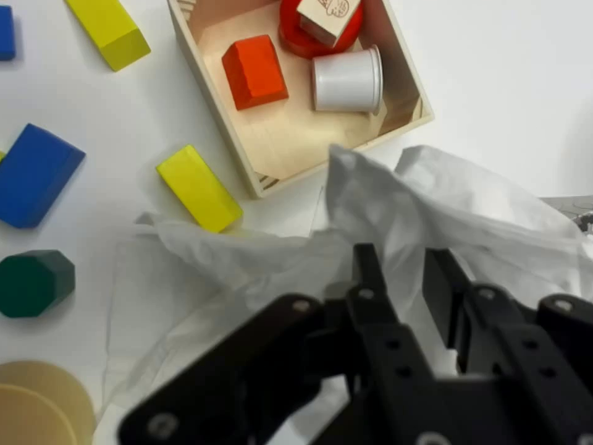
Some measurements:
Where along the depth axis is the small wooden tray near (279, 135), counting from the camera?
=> ~34.6 cm
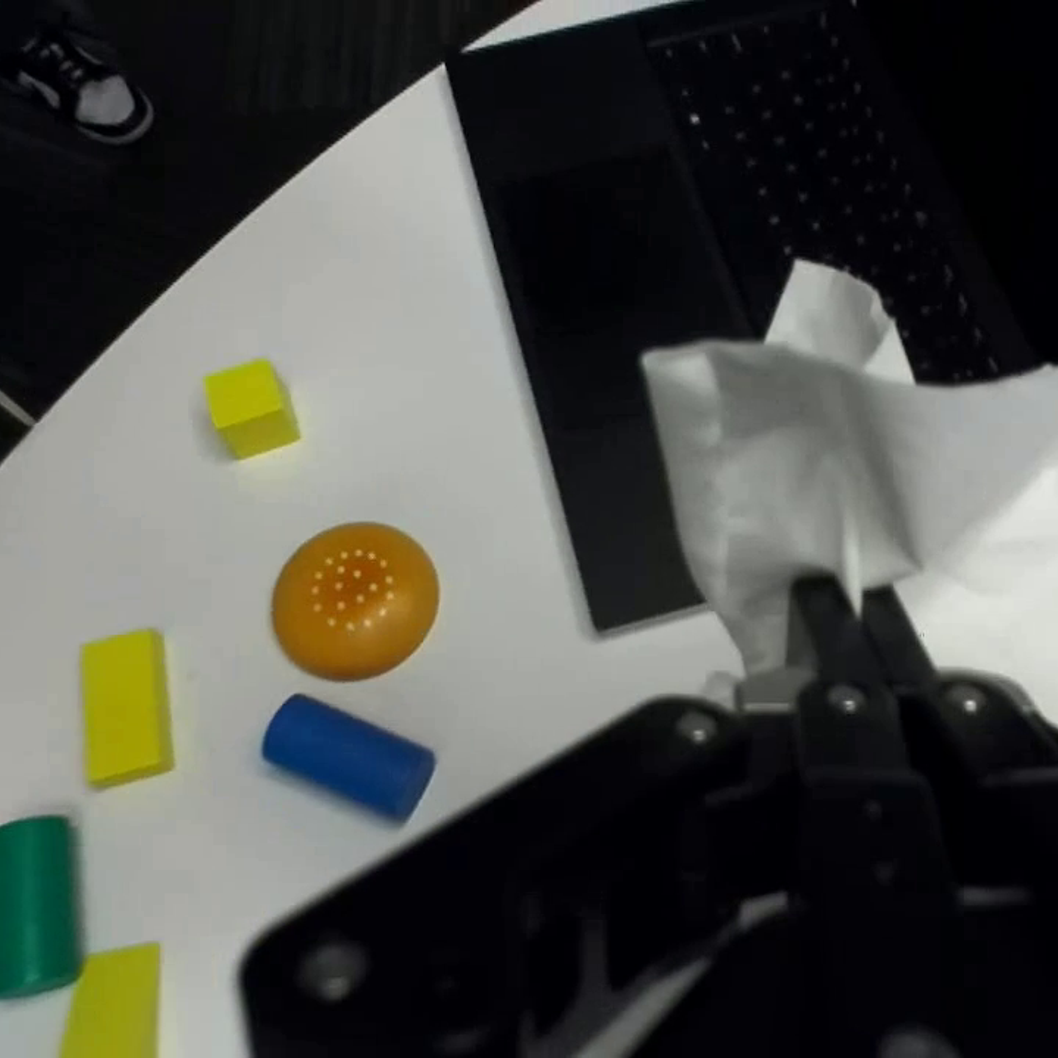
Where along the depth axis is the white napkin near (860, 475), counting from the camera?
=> ~16.4 cm
